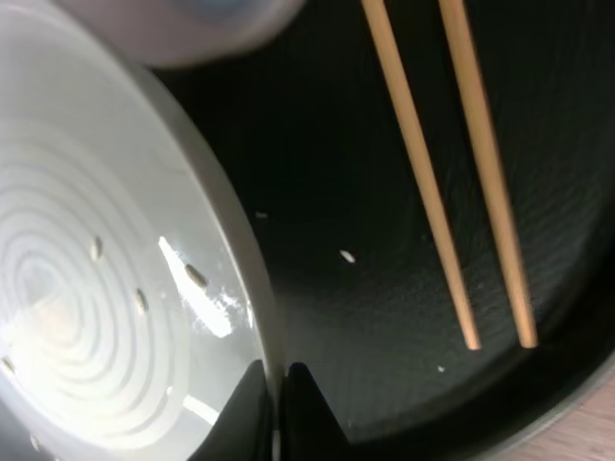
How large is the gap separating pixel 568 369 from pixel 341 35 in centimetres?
16.3

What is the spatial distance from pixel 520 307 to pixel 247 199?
0.13 meters

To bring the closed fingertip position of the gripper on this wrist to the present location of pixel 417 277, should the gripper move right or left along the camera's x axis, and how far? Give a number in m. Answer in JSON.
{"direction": "right", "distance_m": 0.056}

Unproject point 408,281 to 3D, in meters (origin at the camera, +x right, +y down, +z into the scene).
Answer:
(0.044, 0.022, 0.187)

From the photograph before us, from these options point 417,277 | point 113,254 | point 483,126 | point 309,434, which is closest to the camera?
point 309,434

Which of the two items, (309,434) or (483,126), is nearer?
(309,434)

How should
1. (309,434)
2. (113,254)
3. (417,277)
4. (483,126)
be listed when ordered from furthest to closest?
1. (417,277)
2. (483,126)
3. (113,254)
4. (309,434)

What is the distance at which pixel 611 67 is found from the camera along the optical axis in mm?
151

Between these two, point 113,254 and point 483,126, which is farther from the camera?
point 483,126

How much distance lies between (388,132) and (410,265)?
5.8 centimetres

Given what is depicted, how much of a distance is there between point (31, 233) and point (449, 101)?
0.559 feet

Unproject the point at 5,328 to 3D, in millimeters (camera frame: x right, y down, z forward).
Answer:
(-129, 42, 166)

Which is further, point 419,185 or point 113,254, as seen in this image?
point 419,185

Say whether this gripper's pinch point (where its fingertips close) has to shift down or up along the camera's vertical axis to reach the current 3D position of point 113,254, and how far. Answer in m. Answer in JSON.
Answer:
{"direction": "up", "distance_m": 0.026}

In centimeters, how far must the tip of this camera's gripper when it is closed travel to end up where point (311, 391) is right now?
2.0

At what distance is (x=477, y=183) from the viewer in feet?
0.56

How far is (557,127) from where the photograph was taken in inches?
6.27

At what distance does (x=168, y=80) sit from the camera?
19.8cm

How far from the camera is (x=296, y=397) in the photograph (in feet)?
0.24

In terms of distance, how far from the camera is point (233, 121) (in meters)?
0.19

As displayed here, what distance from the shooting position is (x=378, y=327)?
0.642 feet

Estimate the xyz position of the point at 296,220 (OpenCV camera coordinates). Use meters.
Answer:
(-0.005, -0.005, 0.196)

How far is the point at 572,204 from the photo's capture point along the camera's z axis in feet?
0.54

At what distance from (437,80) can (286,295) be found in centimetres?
11.6

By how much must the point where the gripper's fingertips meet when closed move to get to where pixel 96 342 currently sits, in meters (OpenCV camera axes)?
(-0.074, 0.009, 0.061)

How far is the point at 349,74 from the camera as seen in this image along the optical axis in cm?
17.5
